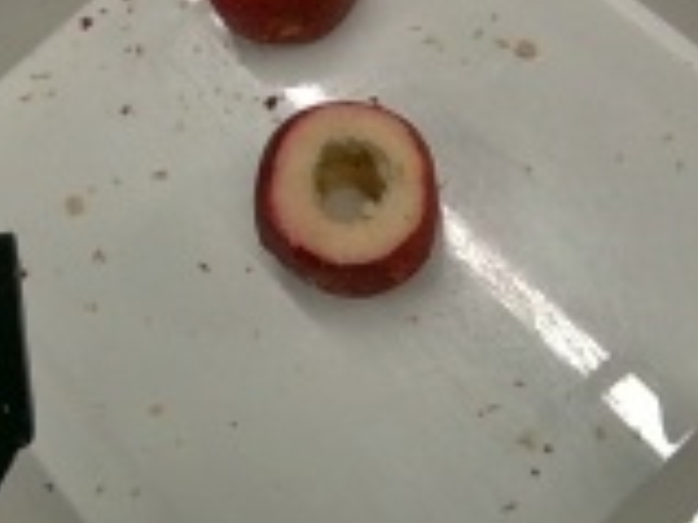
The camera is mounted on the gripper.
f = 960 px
1. what depth is the spot at (489, 169) at
About 16.2 centimeters.
2. Give me the range from the camera to the spot at (59, 485).
It's roughly 15.9 centimeters from the lens.
3. the depth at the spot at (388, 103)?
It's 16.8 centimeters away.
